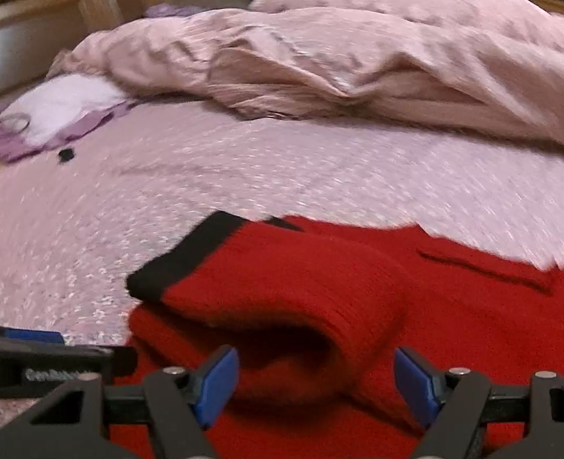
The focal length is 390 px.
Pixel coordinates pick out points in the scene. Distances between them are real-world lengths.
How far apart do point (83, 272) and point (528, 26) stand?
1136 millimetres

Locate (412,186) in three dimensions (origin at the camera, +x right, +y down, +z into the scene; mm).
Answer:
(157, -54, 459)

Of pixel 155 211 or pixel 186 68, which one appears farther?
pixel 186 68

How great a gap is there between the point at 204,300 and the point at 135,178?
1.122ft

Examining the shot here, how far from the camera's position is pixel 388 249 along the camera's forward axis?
34.1 cm

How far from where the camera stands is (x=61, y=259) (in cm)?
37.4

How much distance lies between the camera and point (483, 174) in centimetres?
47.4

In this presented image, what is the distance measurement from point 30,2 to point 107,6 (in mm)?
292

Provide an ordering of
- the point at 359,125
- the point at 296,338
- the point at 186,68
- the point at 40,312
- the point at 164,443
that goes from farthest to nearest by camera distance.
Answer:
1. the point at 186,68
2. the point at 359,125
3. the point at 40,312
4. the point at 296,338
5. the point at 164,443

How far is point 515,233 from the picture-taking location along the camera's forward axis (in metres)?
0.37

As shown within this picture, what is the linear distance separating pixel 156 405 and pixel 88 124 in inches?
31.57

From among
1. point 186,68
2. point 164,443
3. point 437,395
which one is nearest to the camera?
point 164,443

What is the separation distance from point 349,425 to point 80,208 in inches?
16.39

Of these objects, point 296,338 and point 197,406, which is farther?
point 296,338

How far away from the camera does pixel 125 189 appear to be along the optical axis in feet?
1.63

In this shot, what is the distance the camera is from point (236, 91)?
695 millimetres

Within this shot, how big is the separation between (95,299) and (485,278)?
34.2 cm

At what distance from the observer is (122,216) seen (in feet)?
1.44

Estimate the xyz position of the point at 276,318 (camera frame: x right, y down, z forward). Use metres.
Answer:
(-0.003, 0.048, 0.209)

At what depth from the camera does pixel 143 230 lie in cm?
40.9

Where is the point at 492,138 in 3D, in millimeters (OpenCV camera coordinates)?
(338, -154, 566)

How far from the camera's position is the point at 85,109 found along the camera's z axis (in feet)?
2.56

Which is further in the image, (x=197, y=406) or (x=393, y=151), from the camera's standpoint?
(x=393, y=151)
